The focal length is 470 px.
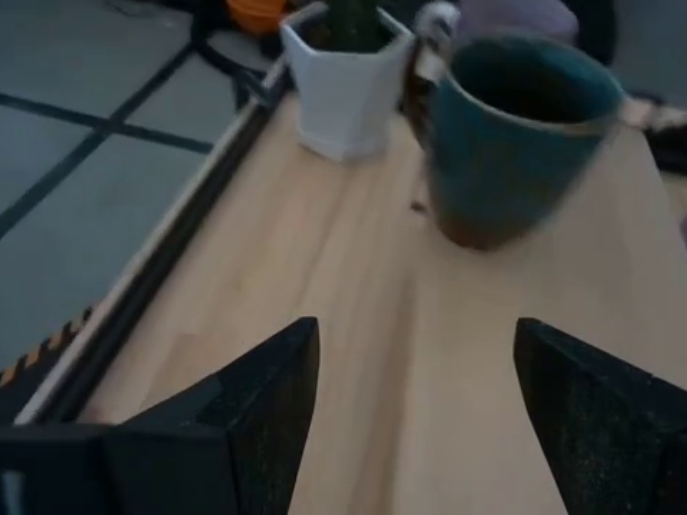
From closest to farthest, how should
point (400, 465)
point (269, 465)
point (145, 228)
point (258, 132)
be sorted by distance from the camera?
point (269, 465), point (400, 465), point (258, 132), point (145, 228)

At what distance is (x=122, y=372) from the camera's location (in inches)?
15.49

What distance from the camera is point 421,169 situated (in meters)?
0.582

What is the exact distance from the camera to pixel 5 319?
4.442 ft

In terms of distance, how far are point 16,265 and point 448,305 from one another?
1.586m

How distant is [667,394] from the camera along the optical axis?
6.5 cm

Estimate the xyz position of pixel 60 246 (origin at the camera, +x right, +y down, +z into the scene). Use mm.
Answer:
(-886, -33, 1532)

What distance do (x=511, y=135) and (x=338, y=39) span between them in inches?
13.41

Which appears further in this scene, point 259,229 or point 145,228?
point 145,228

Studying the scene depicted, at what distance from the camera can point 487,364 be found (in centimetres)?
25.6

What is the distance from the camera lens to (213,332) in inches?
16.64

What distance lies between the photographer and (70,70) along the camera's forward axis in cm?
217.4

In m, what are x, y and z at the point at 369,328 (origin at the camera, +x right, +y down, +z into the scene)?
(0.025, 0.066, 0.433)

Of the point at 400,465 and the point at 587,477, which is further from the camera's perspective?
the point at 400,465

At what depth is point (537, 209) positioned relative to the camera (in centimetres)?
25.3

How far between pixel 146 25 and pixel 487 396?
2805 millimetres

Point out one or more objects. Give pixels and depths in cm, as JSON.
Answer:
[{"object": "dark mug", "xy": [517, 136], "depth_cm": 21.7}]

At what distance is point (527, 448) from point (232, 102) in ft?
6.960
